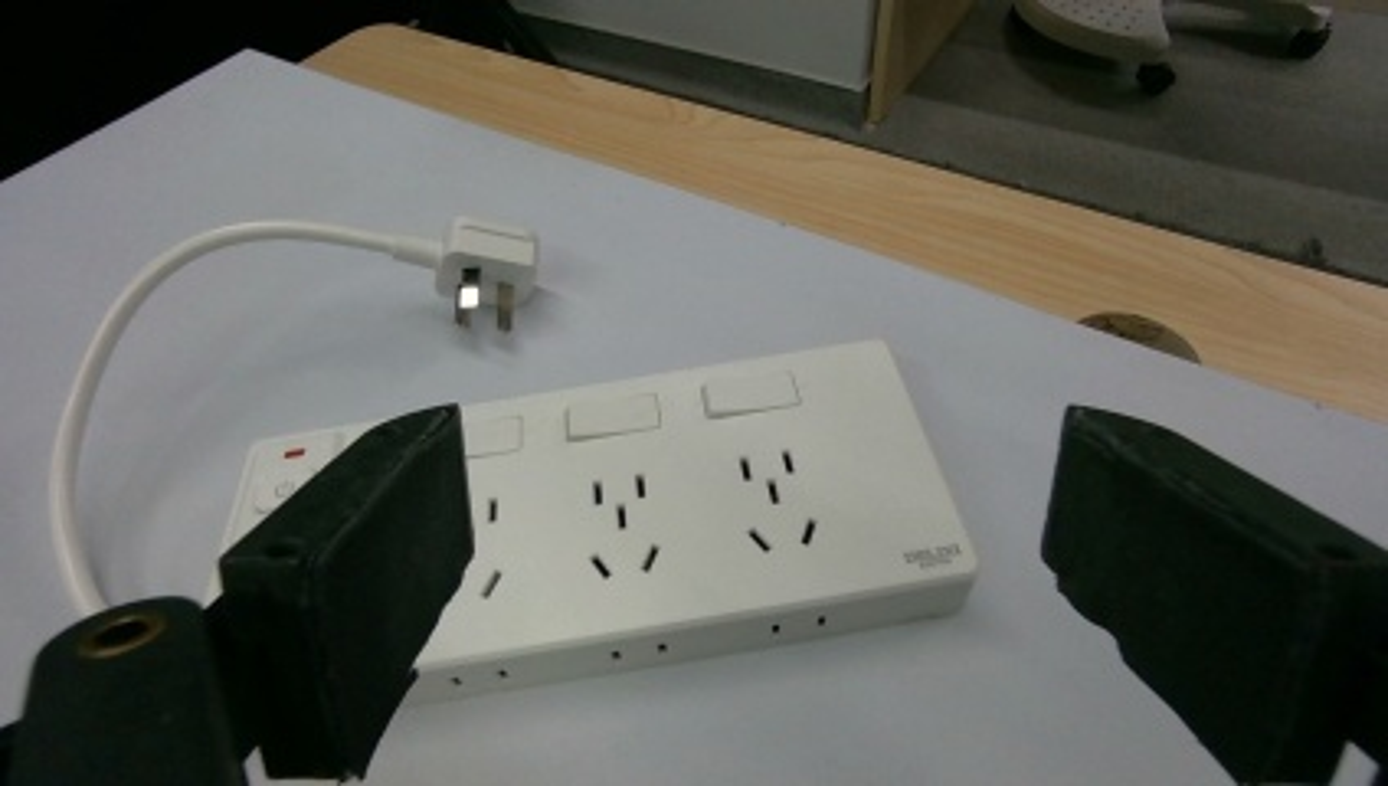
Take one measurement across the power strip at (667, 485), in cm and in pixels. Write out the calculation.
Physical size ≈ 8.6 cm
Endpoints: (650, 379), (695, 657)
Size in pixels = √((695 − 650)² + (657 − 379)²) = 282 px
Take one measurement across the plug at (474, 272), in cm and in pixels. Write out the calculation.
Physical size ≈ 3.4 cm
Endpoints: (441, 266), (530, 284)
Size in pixels = √((530 − 441)² + (284 − 266)²) = 91 px
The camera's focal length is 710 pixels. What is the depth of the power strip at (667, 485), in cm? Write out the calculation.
Depth = focal length × physical size / size in pixels = 710 × 8.6 / 282 = 21.7 cm
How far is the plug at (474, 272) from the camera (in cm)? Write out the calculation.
Depth = focal length × physical size / size in pixels = 710 × 3.4 / 91 = 26.5 cm
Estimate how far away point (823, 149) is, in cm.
38.5
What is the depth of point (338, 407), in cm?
27.2
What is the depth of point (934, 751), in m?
0.181
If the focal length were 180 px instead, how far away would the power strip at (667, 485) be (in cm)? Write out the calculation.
Depth = focal length × physical size / size in pixels = 180 × 8.6 / 282 = 5.5 cm
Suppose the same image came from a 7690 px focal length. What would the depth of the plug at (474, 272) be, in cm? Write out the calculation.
Depth = focal length × physical size / size in pixels = 7690 × 3.4 / 91 = 287.3 cm
